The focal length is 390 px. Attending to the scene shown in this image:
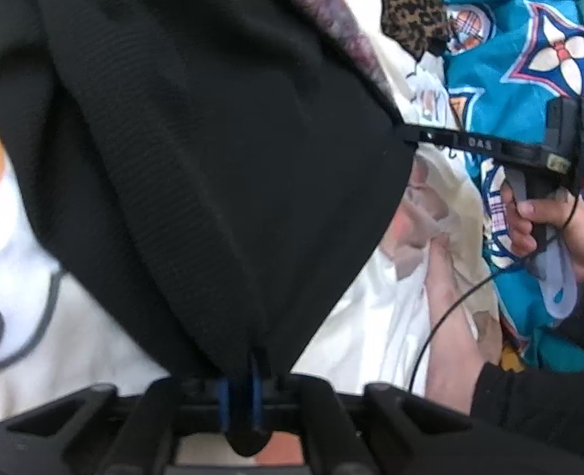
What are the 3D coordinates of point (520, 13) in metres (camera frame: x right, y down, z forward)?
(0.378, -0.359, 0.470)

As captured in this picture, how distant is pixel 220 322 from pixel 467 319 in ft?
1.348

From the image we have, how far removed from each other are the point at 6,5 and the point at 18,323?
11.9 centimetres

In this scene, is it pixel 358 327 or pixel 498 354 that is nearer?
pixel 358 327

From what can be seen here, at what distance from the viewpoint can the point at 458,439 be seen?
0.066m

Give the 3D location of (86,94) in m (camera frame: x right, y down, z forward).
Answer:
(-0.066, -0.049, 0.110)

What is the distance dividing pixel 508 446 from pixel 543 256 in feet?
1.198

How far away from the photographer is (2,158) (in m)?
0.104

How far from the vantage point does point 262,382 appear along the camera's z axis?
0.344 feet

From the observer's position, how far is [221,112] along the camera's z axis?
0.557 ft

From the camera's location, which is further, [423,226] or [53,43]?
[423,226]

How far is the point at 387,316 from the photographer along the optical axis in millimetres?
283

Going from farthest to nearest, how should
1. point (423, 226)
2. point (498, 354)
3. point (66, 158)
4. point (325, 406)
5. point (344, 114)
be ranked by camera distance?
point (498, 354) > point (423, 226) > point (344, 114) > point (66, 158) > point (325, 406)

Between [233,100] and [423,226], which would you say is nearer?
[233,100]

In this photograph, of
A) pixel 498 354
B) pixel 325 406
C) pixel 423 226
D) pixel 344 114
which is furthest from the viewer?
pixel 498 354

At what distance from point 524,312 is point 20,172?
0.643 m

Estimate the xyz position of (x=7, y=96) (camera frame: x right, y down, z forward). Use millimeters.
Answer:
(-94, -51, 101)

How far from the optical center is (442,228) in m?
0.409

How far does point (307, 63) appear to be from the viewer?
21.4 cm

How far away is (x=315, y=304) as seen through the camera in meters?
0.207

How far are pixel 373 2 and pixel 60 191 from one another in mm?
396

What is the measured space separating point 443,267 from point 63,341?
1.302ft

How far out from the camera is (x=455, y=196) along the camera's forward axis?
0.440 metres
